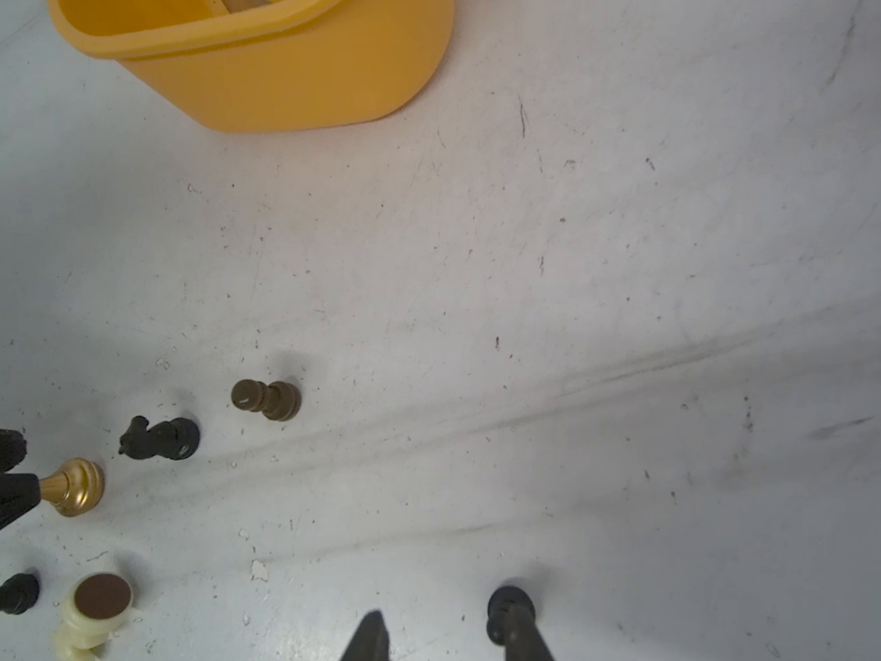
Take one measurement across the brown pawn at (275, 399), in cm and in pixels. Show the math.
Actual size ≈ 2.7 cm
Endpoints: (233, 386), (299, 407)
Size in the image = √((299 - 233)² + (407 - 386)²) = 69 px
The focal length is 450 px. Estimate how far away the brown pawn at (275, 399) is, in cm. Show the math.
Distance from the camera = focal length × actual size / size in the image = 450 × 2.7 / 69 = 17.6 cm
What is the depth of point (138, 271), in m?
0.231
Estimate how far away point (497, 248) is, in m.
0.175
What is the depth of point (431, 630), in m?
0.159
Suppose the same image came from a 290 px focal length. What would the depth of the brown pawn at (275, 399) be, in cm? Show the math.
Distance from the camera = focal length × actual size / size in the image = 290 × 2.7 / 69 = 11.3 cm
